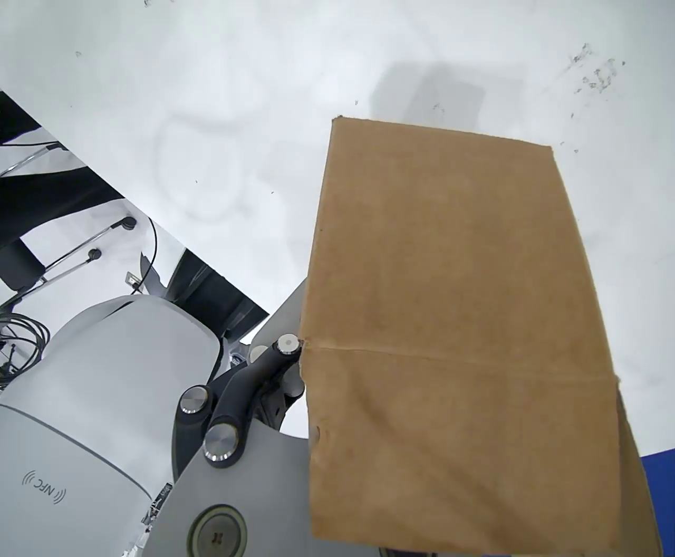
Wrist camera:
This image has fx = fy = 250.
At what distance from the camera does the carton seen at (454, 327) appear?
around 0.060m

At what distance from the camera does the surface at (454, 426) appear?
around 0.051m

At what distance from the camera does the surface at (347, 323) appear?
around 0.062m

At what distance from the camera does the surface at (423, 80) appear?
around 0.125m

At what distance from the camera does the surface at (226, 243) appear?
around 0.230m

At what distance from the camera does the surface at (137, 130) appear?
around 0.187m

